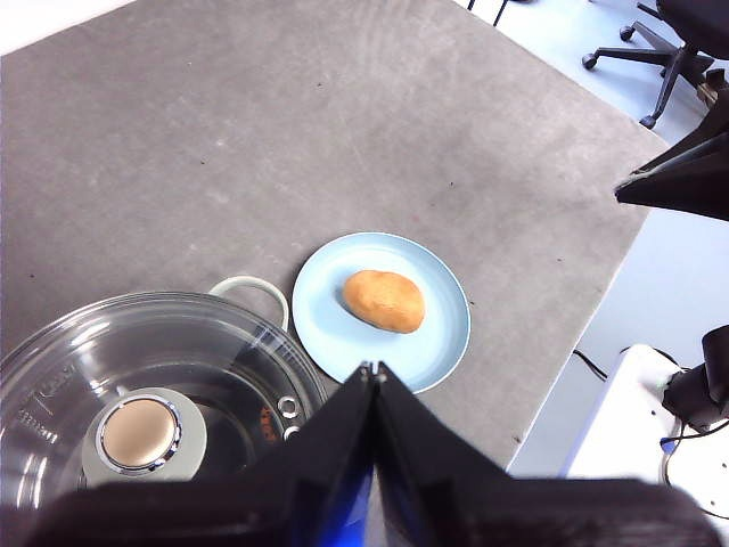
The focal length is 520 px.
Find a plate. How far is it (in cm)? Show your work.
Location: (337, 339)
Endpoints: (293, 297), (470, 323)
Apparent size = sqrt((470 - 293)^2 + (323 - 297)^2) = 179 px
Real size: about 20.0 cm
Distance from the camera = focal length * real size / apparent size = 520 * 20.0 / 179 = 58.1 cm
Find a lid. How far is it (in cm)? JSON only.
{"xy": [196, 347], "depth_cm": 40.7}
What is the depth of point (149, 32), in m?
0.738
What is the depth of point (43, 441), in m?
0.359
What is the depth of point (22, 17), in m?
0.649
